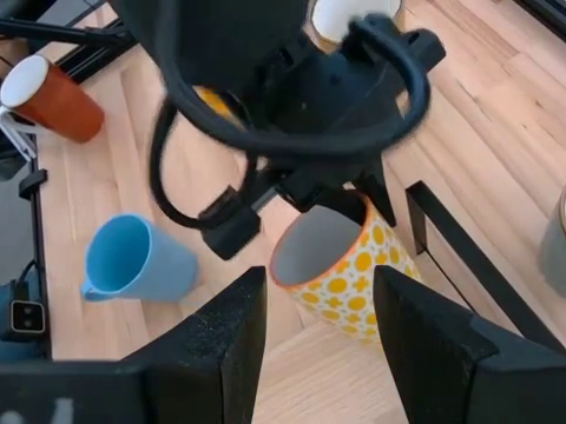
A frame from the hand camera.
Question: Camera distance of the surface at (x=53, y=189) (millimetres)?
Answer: Approximately 634 millimetres.

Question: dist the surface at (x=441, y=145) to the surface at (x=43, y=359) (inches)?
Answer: I get 22 inches.

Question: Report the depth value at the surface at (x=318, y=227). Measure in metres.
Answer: I'd estimate 0.27 metres.

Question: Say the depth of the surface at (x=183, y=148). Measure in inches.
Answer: Somewhere near 22 inches.

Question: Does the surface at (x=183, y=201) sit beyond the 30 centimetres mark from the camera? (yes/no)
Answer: yes

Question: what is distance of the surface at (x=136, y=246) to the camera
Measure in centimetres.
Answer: Approximately 45 centimetres.

